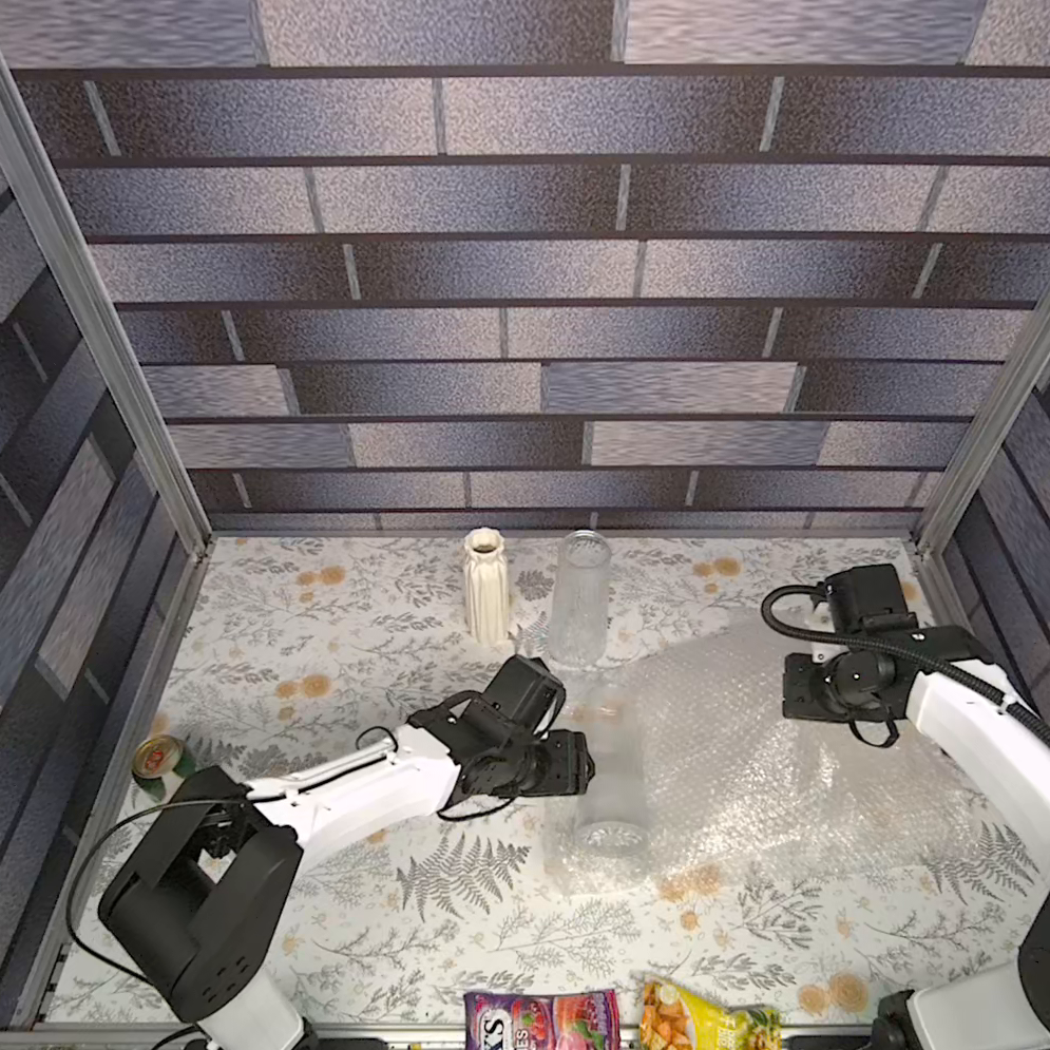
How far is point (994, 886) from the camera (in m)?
0.882
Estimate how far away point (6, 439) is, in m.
0.818
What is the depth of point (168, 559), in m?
1.206
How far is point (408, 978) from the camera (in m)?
0.818
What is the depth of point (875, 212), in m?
0.896
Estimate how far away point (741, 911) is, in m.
0.867
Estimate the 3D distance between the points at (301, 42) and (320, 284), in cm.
25.2
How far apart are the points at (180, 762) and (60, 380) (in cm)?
48.0
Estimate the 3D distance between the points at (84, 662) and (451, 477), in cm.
56.4
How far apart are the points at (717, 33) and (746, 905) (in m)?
0.920
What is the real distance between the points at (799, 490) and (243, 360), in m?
0.851
